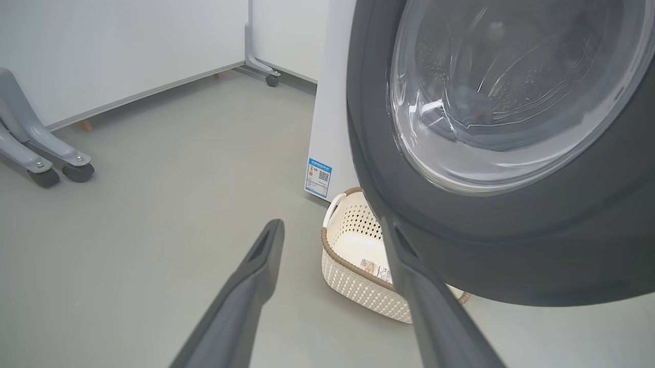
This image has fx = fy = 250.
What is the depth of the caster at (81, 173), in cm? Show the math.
Real span ≈ 7.2 cm
Opposite edges: (62, 173), (93, 173)
Apparent span = 93 - 62 = 31 px
Distance from the camera = focal length × real span / apparent span = 250 × 7.2 / 31 = 58.1 cm
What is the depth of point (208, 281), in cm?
48.9
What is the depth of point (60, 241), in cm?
48.7
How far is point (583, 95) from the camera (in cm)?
35.5
